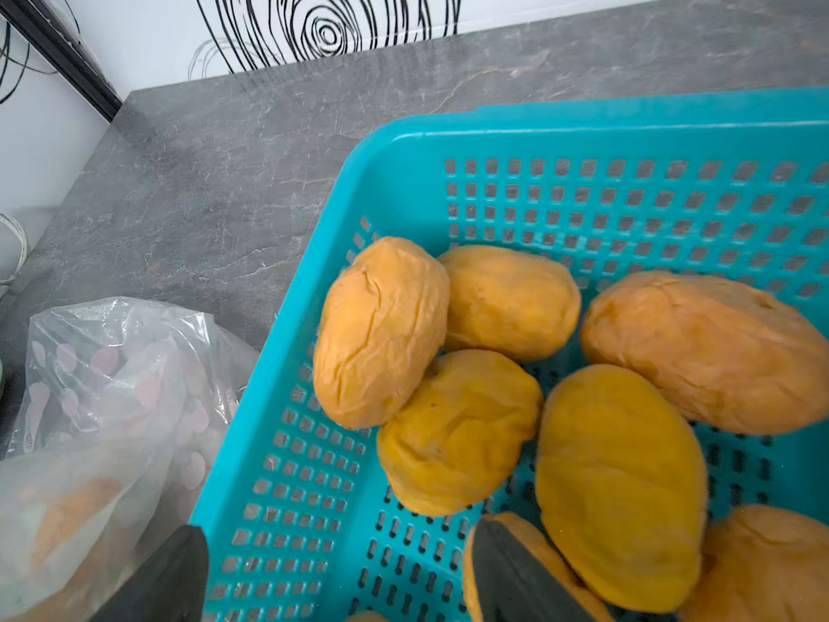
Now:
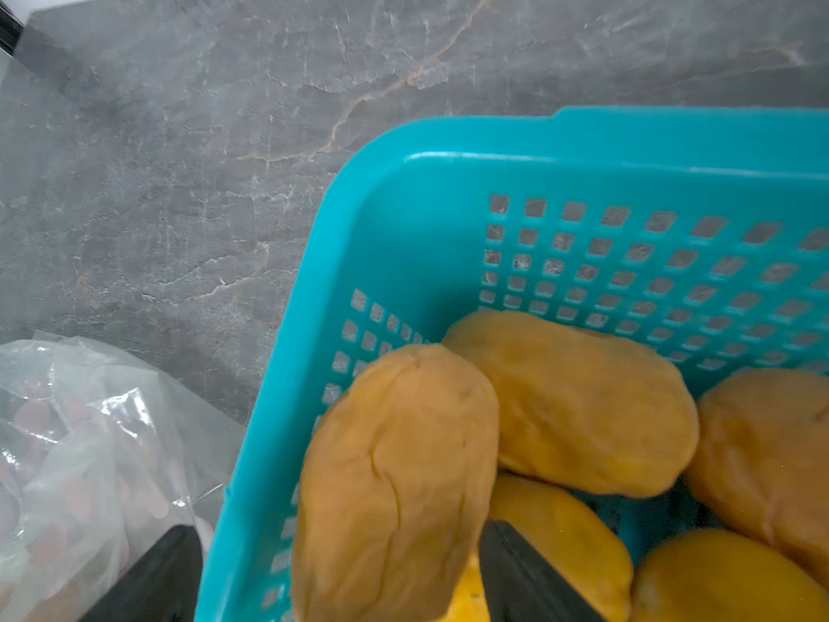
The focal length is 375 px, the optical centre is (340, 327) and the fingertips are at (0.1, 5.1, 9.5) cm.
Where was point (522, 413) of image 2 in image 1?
[467, 297]
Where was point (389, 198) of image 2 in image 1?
[383, 164]
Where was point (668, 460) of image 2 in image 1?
[555, 312]
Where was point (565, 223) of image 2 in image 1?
[489, 175]
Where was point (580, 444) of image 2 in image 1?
[501, 306]
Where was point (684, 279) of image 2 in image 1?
[572, 211]
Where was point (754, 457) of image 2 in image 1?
[613, 316]
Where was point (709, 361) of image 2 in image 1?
[601, 282]
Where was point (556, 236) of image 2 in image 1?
[486, 187]
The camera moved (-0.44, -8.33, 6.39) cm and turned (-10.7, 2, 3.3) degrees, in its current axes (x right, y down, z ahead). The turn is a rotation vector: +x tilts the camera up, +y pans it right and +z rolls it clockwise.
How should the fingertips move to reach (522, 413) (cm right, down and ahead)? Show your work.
Same point in image 1: (467, 297)
Lens distortion: small
With the camera's turn undone = (467, 297) rotated by (10.7, -2, -3.3) degrees = (453, 218)
Shift in y = 218 - 413 = -195 px
Pixels from centre = 218 - 327 = -109 px
Depth = (focal length * move down - pixels from centre * move ahead) / shift = (375 * (-8.33) - (-109) * 6.39) / (-195) = (-3123.75 - (-696.51)) / (-195) = -2427.24 / (-195) = 12.4 cm
Right of the camera = (x - centre x) * depth / focal length = (522 - 340) * 12.4 / 375 = 6.0 cm
Down from the camera = (y - centre y) * depth / focal length = (413 - 327) * 12.4 / 375 = 2.8 cm
Offset = (right, down, depth) - fingertips = (6.0, 2.8, 12.4) - (0.1, 5.1, 9.5) = (5.9, -2.3, 2.9) cm
Is that point where the fingertips would close? no
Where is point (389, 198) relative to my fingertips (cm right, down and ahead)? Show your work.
Same point in image 1: (383, 164)
Lens distortion: small, but non-square pixels can throw off triangulation
Estimated depth: about 12.5 cm
Right of the camera: about 1.6 cm
Down from the camera: about -4.0 cm
Offset = (right, down, depth) - fingertips = (1.6, -4.0, 12.5) - (0.1, 5.1, 9.5) = (1.5, -9.1, 3.0) cm
Is that point where the fingertips would close? no
